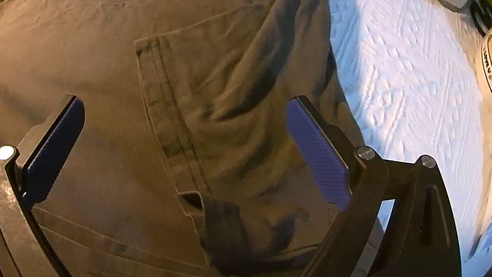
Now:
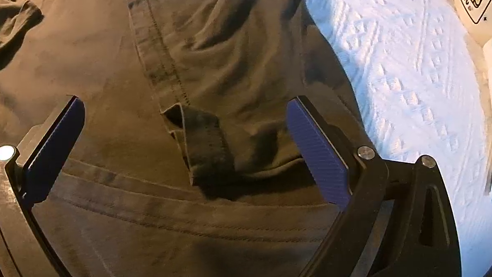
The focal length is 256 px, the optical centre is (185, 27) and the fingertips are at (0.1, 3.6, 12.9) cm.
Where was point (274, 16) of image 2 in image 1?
[303, 87]
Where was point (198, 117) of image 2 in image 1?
[220, 209]
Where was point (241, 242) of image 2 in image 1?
out of view
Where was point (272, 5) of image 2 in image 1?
[302, 74]
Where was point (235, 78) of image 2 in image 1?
[257, 159]
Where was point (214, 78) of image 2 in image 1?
[235, 159]
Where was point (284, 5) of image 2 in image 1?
[316, 77]
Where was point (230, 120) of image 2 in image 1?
[250, 204]
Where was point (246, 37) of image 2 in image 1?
[270, 111]
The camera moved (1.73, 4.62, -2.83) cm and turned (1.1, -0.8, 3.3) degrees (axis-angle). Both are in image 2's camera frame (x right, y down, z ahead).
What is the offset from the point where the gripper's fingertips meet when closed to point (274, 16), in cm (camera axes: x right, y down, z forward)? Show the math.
Same point in image 1: (303, 87)
Lens distortion: too large to triangulate
Depth ≈ 17.4 cm
Right of the camera ≈ 6.3 cm
Down from the camera ≈ -0.8 cm
From the fingertips = (right, down, depth) - fingertips = (6.3, -0.8, 17.4) - (0.1, 3.6, 12.9) = (6.2, -4.4, 4.5) cm
Between the fingers? no
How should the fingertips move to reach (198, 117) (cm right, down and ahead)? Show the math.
Same point in image 1: (220, 209)
Lens distortion: too large to triangulate
Depth ≈ 13.4 cm
Right of the camera ≈ 0.7 cm
Down from the camera ≈ 5.0 cm
From the fingertips = (right, down, depth) - fingertips = (0.7, 5.0, 13.4) - (0.1, 3.6, 12.9) = (0.6, 1.4, 0.5) cm
Between the fingers? maybe
